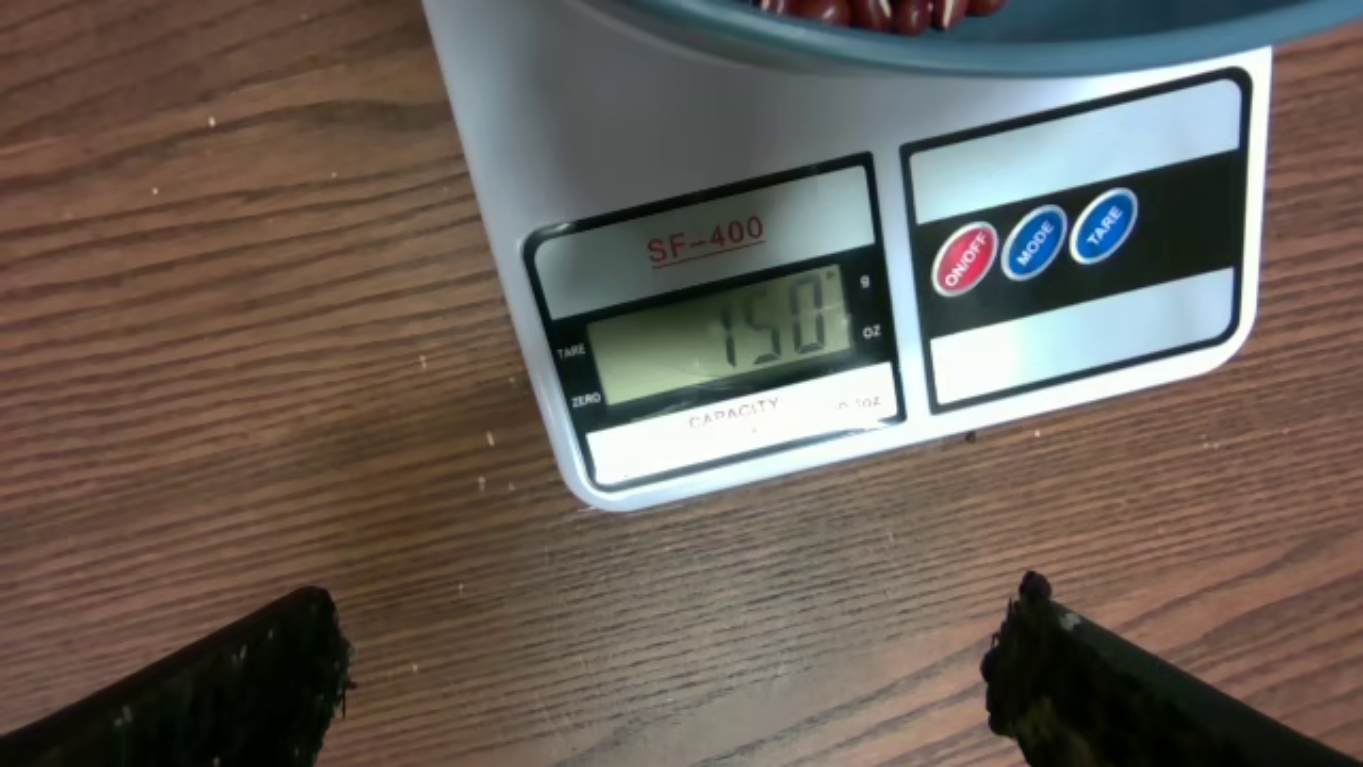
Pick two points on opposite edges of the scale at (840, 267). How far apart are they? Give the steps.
Real size ≈ 15.7 cm
Endpoints: (493, 250), (1254, 295)
Apparent size = √((1254 − 493)² + (295 − 250)²) = 762 px
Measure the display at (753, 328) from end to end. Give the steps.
Real size ≈ 5.1 cm
Endpoints: (600, 366), (844, 307)
Apparent size = √((844 − 600)² + (366 − 307)²) = 251 px
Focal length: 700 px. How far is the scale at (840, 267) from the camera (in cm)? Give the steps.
Depth = focal length × real size / apparent size = 700 × 15.7 / 762 = 14.4 cm
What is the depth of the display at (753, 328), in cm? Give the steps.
Depth = focal length × real size / apparent size = 700 × 5.1 / 251 = 14.2 cm
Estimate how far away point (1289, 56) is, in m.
0.15
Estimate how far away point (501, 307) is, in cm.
15.4
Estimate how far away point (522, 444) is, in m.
0.16
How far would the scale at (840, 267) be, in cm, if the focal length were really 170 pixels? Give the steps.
Depth = focal length × real size / apparent size = 170 × 15.7 / 762 = 3.5 cm
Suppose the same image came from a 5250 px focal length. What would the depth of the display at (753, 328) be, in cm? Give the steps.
Depth = focal length × real size / apparent size = 5250 × 5.1 / 251 = 106.7 cm
